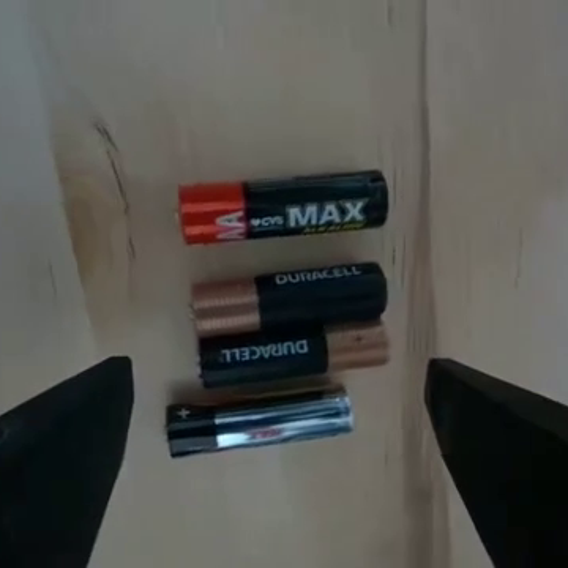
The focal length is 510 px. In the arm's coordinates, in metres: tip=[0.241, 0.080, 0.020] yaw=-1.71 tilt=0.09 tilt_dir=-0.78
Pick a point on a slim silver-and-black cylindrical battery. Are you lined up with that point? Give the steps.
Slim silver-and-black cylindrical battery: pixel (308, 415)
Going straight down, the gripper lands at: (270, 337)
Offset right in the picture: about 0.010 m
Offset up in the picture: about -0.023 m
Picture right, in the arm's axes = (cos(yaw), sin(yaw)) = (cos(-1.71), sin(-1.71)) = (-0.139, -0.990)
Picture up, in the arm's axes = (-sin(yaw), cos(yaw)) = (0.990, -0.139)
Move = offset right * picture right + offset up * picture up = 0.010 * (-0.139, -0.990) + (-0.023) * (0.990, -0.139) = (-0.024, -0.007) m
Target = tip + move = (0.241, 0.080) + (-0.024, -0.007) = (0.217, 0.073) m
Distance to move = sqrt((-0.024)^2 + (-0.007)^2) = 0.025 m
Lined up (within 0.02 m)? 0.025 >= 0.02, so no
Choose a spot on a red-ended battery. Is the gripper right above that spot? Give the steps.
Red-ended battery: pixel (335, 202)
Going straight down, the gripper lands at: (270, 337)
Offset right in the picture: about 0.014 m
Offset up in the picture: about 0.034 m
Picture right, in the arm's axes = (cos(yaw), sin(yaw)) = (cos(-1.71), sin(-1.71)) = (-0.139, -0.990)
Picture up, in the arm's axes = (-sin(yaw), cos(yaw)) = (0.990, -0.139)
Move = offset right * picture right + offset up * picture up = 0.014 * (-0.139, -0.990) + 0.034 * (0.990, -0.139) = (0.032, -0.019) m
Target = tip + move = (0.241, 0.080) + (0.032, -0.019) = (0.273, 0.061) m
Distance to move = sqrt(0.032^2 + (-0.019)^2) = 0.037 m
Lined up (within 0.02 m)? 0.037 >= 0.02, so no
